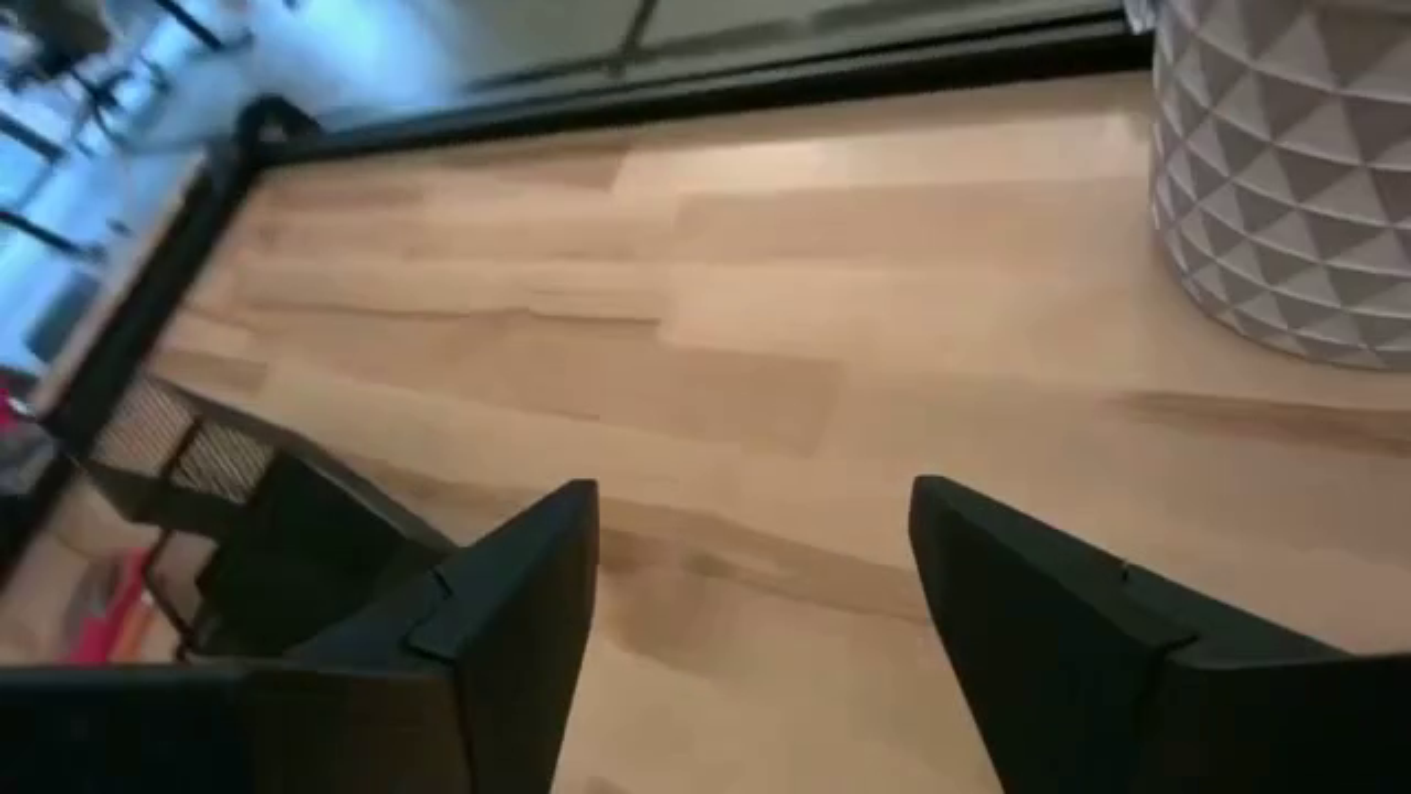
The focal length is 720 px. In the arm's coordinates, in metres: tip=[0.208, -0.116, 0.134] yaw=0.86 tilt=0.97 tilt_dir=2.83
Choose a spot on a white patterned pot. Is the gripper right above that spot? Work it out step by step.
White patterned pot: pixel (1282, 173)
Spot straight below the gripper: (972, 656)
Offset right in the picture ≈ 0.100 m
Offset up in the picture ≈ 0.088 m
Picture right, in the arm's axes = (cos(yaw), sin(yaw)) = (cos(0.86), sin(0.86)) = (0.652, 0.758)
Picture up, in the arm's axes = (-sin(yaw), cos(yaw)) = (-0.758, 0.652)
Move = offset right × picture right + offset up × picture up = 0.100 × (0.652, 0.758) + 0.088 × (-0.758, 0.652) = (-0.002, 0.133) m
Goal = tip + move = (0.208, -0.116) + (-0.002, 0.133) = (0.206, 0.017) m
Length of the move = √((-0.002)² + 0.133²) = 0.133 m
Lined up (within 0.02 m)? 0.133 ≥ 0.02, so no
